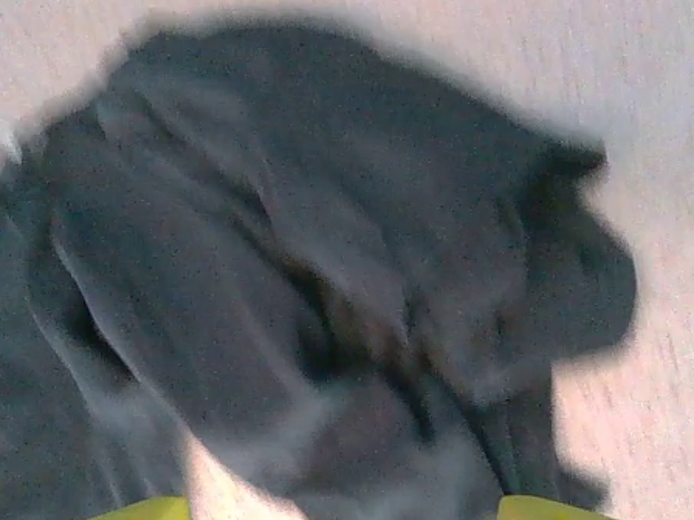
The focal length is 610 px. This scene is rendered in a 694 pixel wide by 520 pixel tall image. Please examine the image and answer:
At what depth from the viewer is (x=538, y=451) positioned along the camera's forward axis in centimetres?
28.0

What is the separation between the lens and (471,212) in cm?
29.1

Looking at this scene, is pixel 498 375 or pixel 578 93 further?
pixel 578 93

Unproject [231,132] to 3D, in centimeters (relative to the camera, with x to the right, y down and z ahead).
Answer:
(-6.1, -6.7, 32.5)

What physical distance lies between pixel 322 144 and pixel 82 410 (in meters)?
0.21

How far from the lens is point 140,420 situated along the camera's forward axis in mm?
337

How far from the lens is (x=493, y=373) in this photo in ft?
0.91

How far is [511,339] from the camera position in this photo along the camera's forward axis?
0.28m

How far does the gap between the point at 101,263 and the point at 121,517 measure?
27.2cm

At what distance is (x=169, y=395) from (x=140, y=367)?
0.02m

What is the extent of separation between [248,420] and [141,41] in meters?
0.25

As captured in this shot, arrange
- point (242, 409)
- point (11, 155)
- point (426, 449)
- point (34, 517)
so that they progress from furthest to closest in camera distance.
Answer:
point (11, 155), point (34, 517), point (242, 409), point (426, 449)

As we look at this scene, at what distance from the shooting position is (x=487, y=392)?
0.906ft

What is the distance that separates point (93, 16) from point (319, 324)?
323mm

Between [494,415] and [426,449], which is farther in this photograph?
[494,415]

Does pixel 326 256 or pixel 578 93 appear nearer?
pixel 326 256

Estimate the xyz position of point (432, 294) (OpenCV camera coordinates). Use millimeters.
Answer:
(38, 16, 271)

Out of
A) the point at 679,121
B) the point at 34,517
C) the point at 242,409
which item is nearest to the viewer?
the point at 242,409

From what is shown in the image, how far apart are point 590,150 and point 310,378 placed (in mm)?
186

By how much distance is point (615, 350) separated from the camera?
289 mm

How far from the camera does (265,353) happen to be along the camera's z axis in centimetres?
27.4

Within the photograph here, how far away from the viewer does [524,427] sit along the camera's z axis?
280 millimetres

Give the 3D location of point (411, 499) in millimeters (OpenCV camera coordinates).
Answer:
(26, 97, 241)
